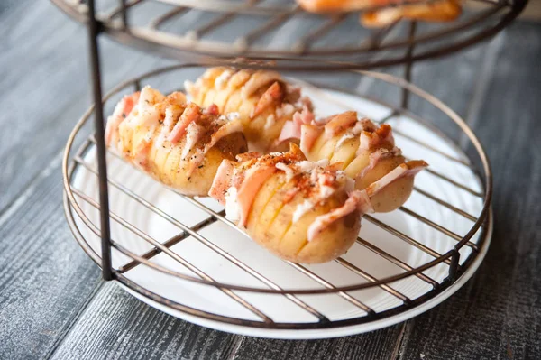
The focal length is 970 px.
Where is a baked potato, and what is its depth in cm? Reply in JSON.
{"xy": [292, 205], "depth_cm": 50.6}
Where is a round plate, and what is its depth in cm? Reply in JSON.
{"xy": [284, 272], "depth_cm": 56.5}
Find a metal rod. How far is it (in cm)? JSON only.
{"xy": [200, 239], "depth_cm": 54.4}
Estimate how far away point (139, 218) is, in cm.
60.3
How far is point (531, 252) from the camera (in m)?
0.620
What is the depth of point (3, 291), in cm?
56.6
